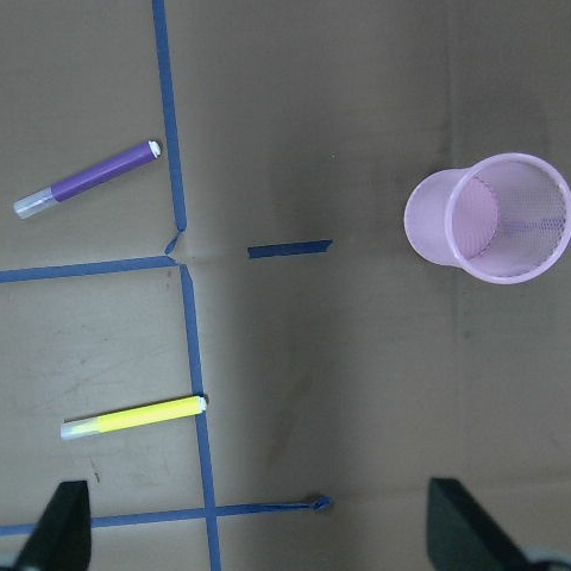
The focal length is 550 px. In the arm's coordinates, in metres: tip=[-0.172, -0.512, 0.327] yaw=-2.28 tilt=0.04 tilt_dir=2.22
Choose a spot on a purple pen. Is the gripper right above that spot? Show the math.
Purple pen: pixel (148, 151)
Where the gripper would land: (235, 298)
Gap right in the image ≈ -0.073 m
Gap up in the image ≈ 0.128 m
Image right, in the arm's axes = (cos(yaw), sin(yaw)) = (cos(-2.28), sin(-2.28)) = (-0.651, -0.759)
Image up, in the arm's axes = (-sin(yaw), cos(yaw)) = (0.759, -0.651)
Move = gap right × image right + gap up × image up = -0.073 × (-0.651, -0.759) + 0.128 × (0.759, -0.651) = (0.145, -0.028) m
Goal = tip + move = (-0.172, -0.512) + (0.145, -0.028) = (-0.027, -0.540) m
Length of the move = √(0.145² + (-0.028)²) = 0.148 m
Lined up (within 0.02 m)? 0.148 ≥ 0.02, so no
